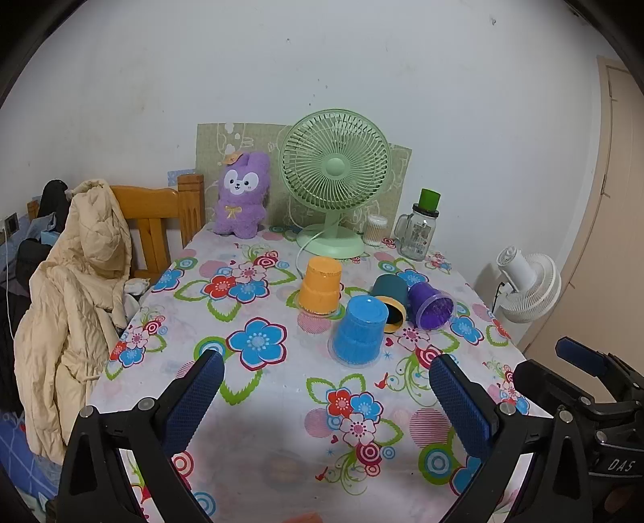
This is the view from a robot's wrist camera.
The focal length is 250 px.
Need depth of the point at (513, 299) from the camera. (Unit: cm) Approximately 70.0 cm.
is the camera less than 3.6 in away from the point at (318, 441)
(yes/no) no
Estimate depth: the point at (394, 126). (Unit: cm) It's about 56.3 cm away.
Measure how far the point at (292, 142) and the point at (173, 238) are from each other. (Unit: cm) Close to 50.4 cm.
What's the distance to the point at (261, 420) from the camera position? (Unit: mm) The point at (261, 420) sits about 234 mm away.
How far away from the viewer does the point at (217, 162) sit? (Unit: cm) 57.6 cm from the camera.
